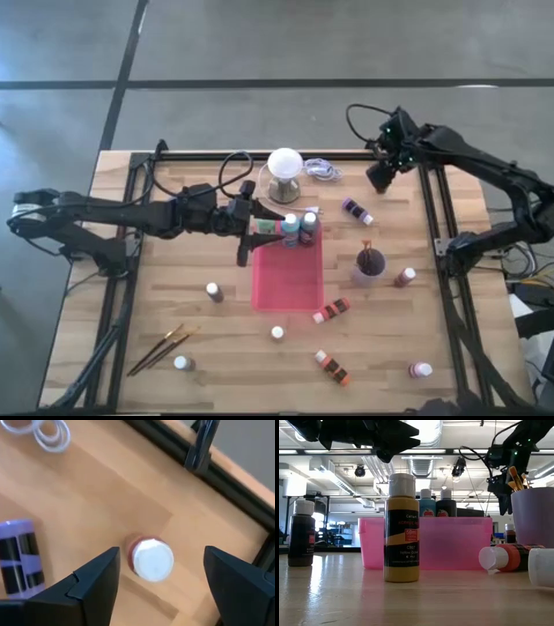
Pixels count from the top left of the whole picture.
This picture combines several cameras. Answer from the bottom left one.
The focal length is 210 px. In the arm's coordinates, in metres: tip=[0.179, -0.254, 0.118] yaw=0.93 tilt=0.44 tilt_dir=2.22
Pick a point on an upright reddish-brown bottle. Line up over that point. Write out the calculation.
Upright reddish-brown bottle: pixel (149, 560)
Where the gripper would land: (157, 552)
Error right in the image ≈ -0.004 m
Error up in the image ≈ -0.006 m
Image right, in the arm's axes = (cos(yaw), sin(yaw)) = (cos(0.93), sin(0.93)) = (0.598, 0.802)
Image up, in the arm's axes = (-sin(yaw), cos(yaw)) = (-0.802, 0.598)
Move = error right × image right + error up × image up = -0.004 × (0.598, 0.802) + (-0.006) × (-0.802, 0.598) = (0.002, -0.007) m
New position = tip + move = (0.179, -0.254) + (0.002, -0.007) = (0.181, -0.261) m
Distance to move = √(0.002² + (-0.007)²) = 0.007 m
Lined up before moving (within 0.02 m)? 0.007 < 0.02, so yes
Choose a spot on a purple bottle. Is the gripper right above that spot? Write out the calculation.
Purple bottle: pixel (17, 554)
Where the gripper would land: (157, 552)
Error right in the image ≈ -0.115 m
Error up in the image ≈ -0.007 m
Image right, in the arm's axes = (cos(yaw), sin(yaw)) = (cos(0.93), sin(0.93)) = (0.598, 0.802)
Image up, in the arm's axes = (-sin(yaw), cos(yaw)) = (-0.802, 0.598)
Move = error right × image right + error up × image up = -0.115 × (0.598, 0.802) + (-0.007) × (-0.802, 0.598) = (-0.063, -0.096) m
New position = tip + move = (0.179, -0.254) + (-0.063, -0.096) = (0.116, -0.350) m
Distance to move = √((-0.063)² + (-0.096)²) = 0.115 m
Lined up (within 0.02 m)? 0.115 ≥ 0.02, so no
